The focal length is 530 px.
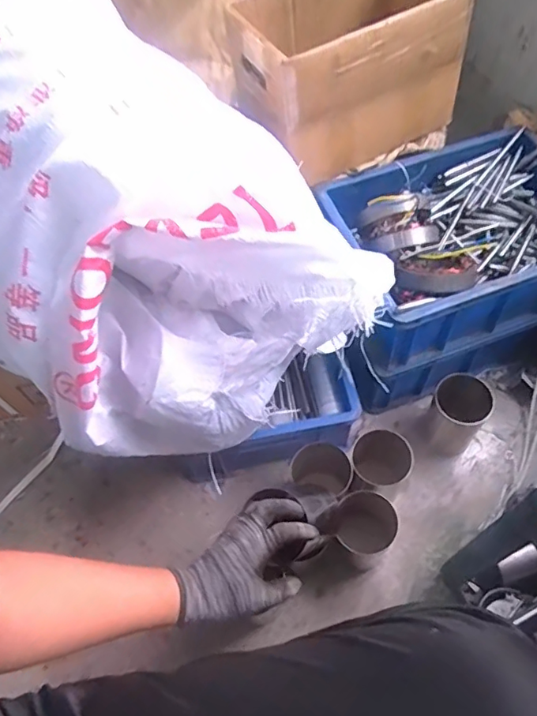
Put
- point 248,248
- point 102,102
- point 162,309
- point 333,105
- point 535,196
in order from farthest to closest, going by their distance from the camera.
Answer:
point 535,196 → point 333,105 → point 162,309 → point 102,102 → point 248,248

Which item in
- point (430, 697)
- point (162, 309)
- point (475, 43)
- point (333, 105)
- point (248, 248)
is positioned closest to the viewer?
point (430, 697)

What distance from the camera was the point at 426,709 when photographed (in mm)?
322

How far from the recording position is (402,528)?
2.780 feet

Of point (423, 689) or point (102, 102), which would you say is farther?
point (102, 102)

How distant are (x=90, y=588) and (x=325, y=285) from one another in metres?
0.36

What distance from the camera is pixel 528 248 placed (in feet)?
2.83

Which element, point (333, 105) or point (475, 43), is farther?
point (475, 43)

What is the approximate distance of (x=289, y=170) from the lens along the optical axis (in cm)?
70.9

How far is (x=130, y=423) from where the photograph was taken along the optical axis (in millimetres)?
635

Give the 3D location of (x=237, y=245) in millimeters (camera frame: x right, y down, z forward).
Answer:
(-27, -100, 491)

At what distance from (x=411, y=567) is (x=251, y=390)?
450mm

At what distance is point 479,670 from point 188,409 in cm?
37.5

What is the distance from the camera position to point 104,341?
62.5 centimetres

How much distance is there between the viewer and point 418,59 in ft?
2.68

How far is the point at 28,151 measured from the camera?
0.57 metres

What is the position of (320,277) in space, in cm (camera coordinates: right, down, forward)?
(4.8, -7.2, 49.2)

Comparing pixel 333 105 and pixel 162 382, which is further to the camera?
pixel 333 105

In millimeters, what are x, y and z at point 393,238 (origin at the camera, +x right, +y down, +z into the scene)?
(194, -182, 825)

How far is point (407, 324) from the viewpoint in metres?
0.75

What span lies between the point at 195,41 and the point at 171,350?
3.131 feet

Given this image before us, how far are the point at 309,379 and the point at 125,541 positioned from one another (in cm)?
41.1

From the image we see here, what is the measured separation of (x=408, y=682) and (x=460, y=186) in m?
0.82
